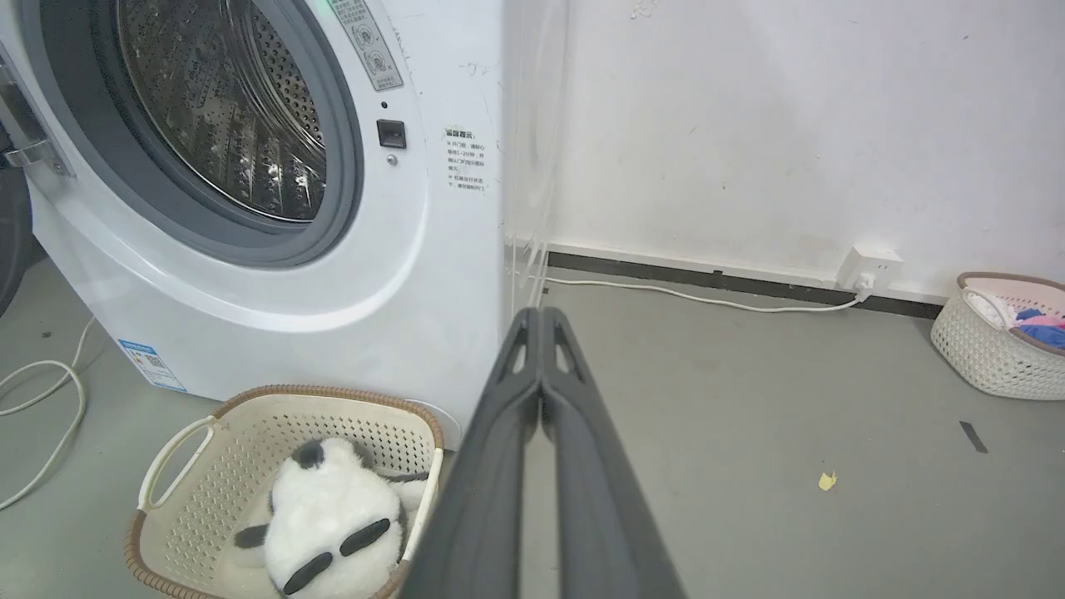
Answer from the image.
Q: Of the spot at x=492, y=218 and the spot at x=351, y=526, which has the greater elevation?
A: spot at x=492, y=218
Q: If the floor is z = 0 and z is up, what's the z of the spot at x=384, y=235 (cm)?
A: 38.1
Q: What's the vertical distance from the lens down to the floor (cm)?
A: 59.9
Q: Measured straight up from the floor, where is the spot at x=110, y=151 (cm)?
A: 42.9
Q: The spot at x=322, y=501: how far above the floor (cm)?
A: 13.3
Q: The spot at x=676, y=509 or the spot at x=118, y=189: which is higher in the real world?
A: spot at x=118, y=189
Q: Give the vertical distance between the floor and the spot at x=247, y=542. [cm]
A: 3.3
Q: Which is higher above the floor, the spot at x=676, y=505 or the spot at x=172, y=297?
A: spot at x=172, y=297
